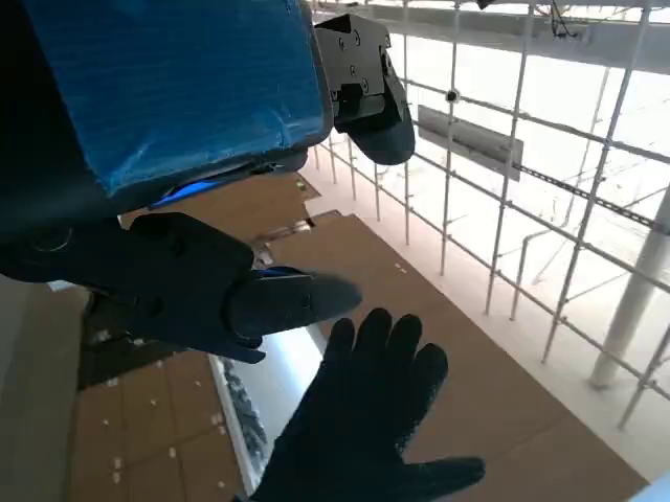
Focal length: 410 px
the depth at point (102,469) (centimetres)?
roughly 198.5 centimetres
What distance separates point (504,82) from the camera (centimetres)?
roughly 288.5 centimetres
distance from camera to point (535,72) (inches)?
roughly 104.3 inches
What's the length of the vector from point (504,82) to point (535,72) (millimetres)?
roughly 261 millimetres
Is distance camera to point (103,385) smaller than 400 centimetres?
yes
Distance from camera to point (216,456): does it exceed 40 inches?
yes
